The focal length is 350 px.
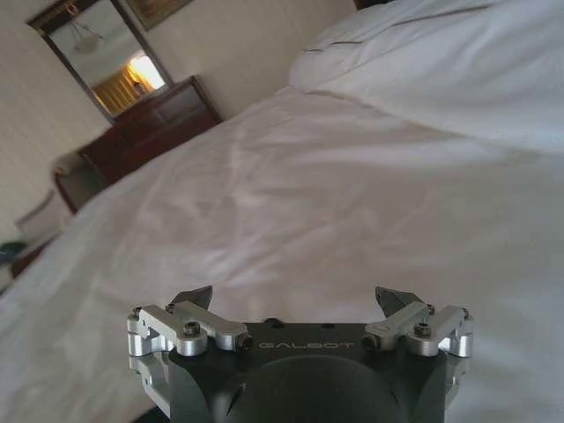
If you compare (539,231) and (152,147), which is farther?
(152,147)

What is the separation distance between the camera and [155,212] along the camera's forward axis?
74.5 centimetres

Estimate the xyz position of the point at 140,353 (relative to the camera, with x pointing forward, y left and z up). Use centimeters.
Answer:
(14.6, 5.9, -6.0)

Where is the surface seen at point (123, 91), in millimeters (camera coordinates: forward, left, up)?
(3146, 1419, 1127)

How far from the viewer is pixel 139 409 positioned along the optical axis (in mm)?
276

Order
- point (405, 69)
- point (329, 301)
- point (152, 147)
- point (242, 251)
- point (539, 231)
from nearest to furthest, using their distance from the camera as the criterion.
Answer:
1. point (539, 231)
2. point (329, 301)
3. point (242, 251)
4. point (405, 69)
5. point (152, 147)

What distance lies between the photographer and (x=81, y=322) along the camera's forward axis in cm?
48.3

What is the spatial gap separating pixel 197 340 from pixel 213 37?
346.1 centimetres

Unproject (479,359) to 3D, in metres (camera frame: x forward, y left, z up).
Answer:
(0.174, -0.102, -0.074)

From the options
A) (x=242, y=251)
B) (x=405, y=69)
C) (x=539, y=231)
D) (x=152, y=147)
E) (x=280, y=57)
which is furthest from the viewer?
(x=280, y=57)

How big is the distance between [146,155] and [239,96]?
104.7 cm

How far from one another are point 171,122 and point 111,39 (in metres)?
0.939

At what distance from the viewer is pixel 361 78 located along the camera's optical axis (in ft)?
2.077

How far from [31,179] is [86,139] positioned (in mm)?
700

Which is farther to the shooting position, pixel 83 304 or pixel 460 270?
pixel 83 304

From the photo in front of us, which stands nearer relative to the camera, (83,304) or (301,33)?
(83,304)

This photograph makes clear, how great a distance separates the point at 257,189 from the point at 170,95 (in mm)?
2623

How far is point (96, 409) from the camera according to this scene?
30.6 centimetres

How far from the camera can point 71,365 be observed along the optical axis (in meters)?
0.406

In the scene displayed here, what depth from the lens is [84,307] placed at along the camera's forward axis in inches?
20.26

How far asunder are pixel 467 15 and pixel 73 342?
0.626m

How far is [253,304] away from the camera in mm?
322

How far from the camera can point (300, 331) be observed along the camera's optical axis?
0.433 ft
